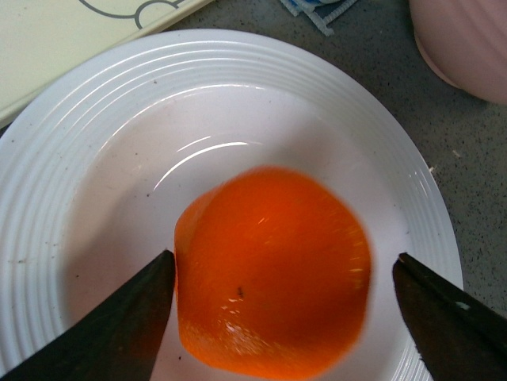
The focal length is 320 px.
Fingers closer to the plate at [161, 118] or the orange?
(1) the plate (2) the orange
Answer:
(2) the orange
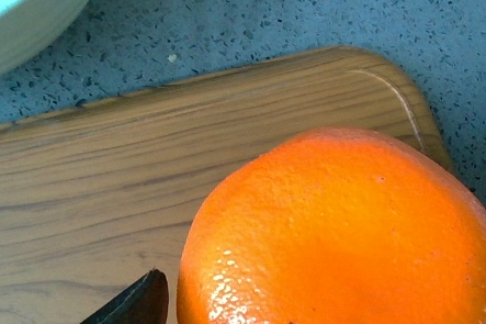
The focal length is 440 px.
Fingers closer to the wooden board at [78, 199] or the orange at [347, 287]?
(1) the wooden board (2) the orange
Answer:
(2) the orange
